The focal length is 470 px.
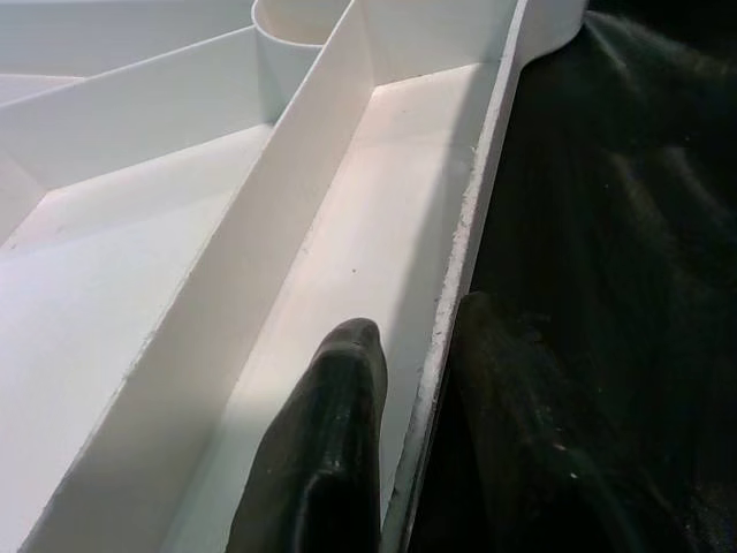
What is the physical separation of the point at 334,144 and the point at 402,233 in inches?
1.91

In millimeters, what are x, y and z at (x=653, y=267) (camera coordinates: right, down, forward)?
(74, -2, 121)

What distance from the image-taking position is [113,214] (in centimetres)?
20.7

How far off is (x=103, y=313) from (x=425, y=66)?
166mm

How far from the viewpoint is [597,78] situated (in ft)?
0.569

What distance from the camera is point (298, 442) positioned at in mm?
62

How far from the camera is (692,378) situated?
0.340 ft

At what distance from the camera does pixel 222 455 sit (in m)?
0.126

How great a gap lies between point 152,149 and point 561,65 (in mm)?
183

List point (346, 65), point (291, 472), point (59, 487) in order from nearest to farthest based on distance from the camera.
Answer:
point (291, 472) → point (59, 487) → point (346, 65)

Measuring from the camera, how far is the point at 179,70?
0.603ft

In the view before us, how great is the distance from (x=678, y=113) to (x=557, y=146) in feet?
0.132

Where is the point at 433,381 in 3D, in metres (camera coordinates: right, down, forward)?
(0.011, 0.018, 0.081)

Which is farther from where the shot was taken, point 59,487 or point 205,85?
point 205,85

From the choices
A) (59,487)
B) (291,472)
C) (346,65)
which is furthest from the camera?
(346,65)

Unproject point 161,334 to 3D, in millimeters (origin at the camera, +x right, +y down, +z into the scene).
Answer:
(-48, 13, 104)

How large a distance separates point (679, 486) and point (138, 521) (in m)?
0.116

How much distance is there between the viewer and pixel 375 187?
0.174 metres

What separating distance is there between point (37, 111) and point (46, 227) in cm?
5.1

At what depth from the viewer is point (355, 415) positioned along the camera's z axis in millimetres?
65

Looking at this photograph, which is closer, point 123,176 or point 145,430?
point 145,430

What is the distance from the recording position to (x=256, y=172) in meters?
0.133

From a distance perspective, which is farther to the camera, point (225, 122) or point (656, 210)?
point (225, 122)
